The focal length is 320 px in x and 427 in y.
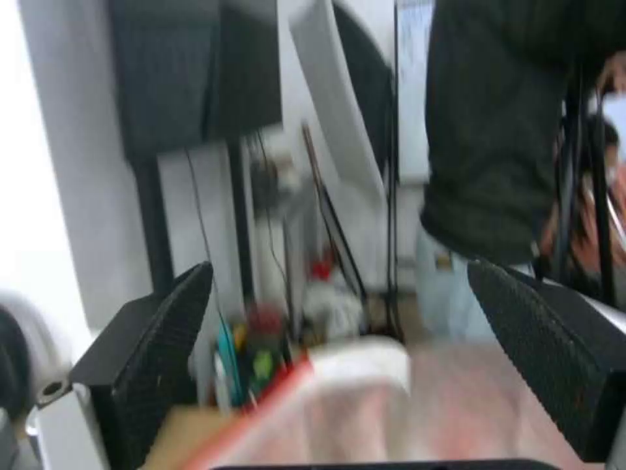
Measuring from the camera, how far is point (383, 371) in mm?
291

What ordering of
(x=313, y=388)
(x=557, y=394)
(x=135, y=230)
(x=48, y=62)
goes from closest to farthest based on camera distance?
(x=557, y=394) < (x=313, y=388) < (x=48, y=62) < (x=135, y=230)

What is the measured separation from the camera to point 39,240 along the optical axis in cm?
63.6

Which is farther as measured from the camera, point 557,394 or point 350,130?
point 350,130

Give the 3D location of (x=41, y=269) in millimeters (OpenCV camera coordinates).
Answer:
(-569, 53, 652)

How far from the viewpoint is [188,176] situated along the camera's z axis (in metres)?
0.993

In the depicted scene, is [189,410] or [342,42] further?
[342,42]

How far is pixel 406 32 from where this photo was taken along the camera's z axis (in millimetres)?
2107

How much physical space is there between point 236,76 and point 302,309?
131.3 centimetres

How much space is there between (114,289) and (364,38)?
1178 mm

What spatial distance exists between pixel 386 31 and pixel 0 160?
90.64 inches

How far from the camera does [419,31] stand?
2.097 meters

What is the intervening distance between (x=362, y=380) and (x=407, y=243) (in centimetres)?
261.1

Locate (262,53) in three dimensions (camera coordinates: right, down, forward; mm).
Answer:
(-183, -479, 1108)

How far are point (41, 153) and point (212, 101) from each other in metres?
0.349

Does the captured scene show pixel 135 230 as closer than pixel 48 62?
No

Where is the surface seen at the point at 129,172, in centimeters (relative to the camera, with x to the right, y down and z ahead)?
(-45.1, -11.4, 76.5)

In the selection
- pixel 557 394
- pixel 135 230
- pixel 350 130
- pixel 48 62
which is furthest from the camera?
pixel 350 130

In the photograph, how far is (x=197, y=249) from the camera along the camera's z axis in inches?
41.08

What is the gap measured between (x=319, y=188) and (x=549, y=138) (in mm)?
1997

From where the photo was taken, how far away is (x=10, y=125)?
0.585 metres

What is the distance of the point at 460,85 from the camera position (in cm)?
74.4

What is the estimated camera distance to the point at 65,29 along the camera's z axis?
2.018 feet
